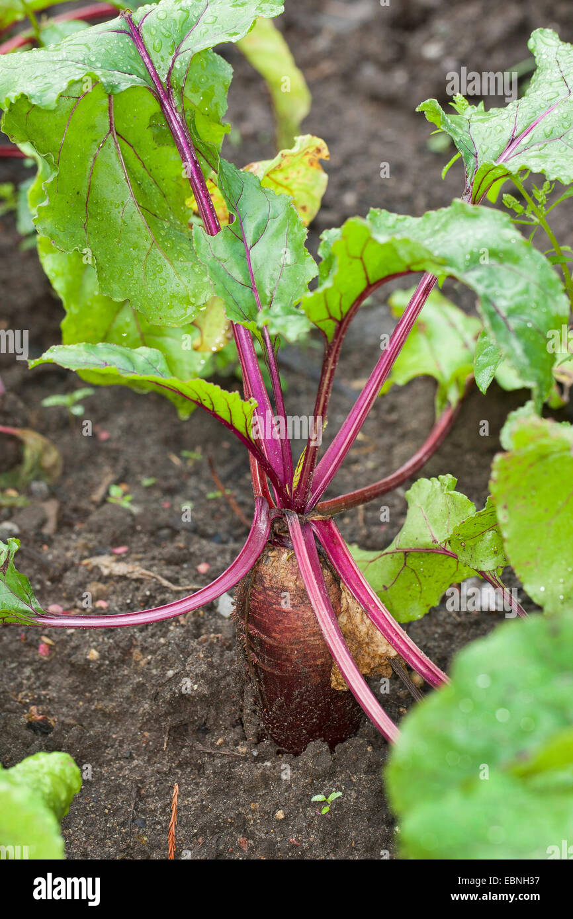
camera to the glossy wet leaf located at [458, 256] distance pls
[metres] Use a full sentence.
The estimated depth of the glossy wet leaf located at [458, 256] from the camera is 0.439 m.
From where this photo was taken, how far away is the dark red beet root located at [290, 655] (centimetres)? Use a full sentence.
Relative to the camera, the dark red beet root located at [290, 655] sits at a depth of 53.7 cm.
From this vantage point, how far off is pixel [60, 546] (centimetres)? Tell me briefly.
The z-distance from the camera to pixel [60, 546] is 68.4 cm.
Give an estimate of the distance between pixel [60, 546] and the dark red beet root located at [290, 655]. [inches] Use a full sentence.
distance from pixel [60, 546] to the dark red beet root located at [290, 655] is roughly 8.3 in
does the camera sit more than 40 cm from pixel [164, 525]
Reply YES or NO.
YES
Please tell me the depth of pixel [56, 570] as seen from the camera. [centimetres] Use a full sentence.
In this image, the depth of pixel [56, 570] is roughly 66.2 cm.
